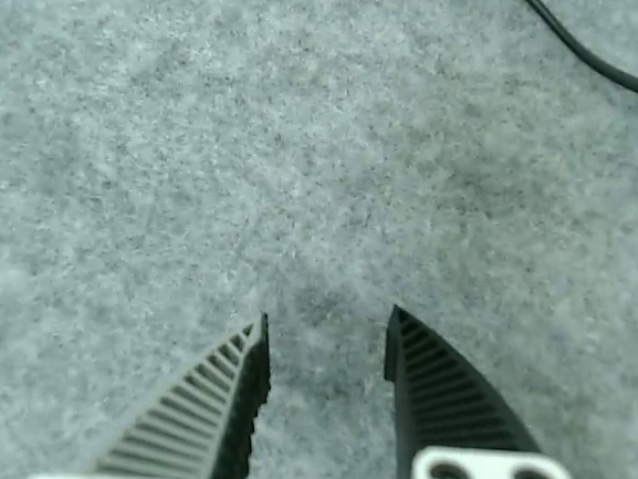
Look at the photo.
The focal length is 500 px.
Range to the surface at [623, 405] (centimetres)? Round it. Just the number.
17
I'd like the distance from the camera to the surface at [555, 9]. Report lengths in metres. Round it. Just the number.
0.18
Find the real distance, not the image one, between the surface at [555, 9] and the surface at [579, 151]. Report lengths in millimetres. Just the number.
52
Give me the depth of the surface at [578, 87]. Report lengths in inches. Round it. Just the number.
7
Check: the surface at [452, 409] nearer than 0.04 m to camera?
no
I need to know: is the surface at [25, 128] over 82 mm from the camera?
yes
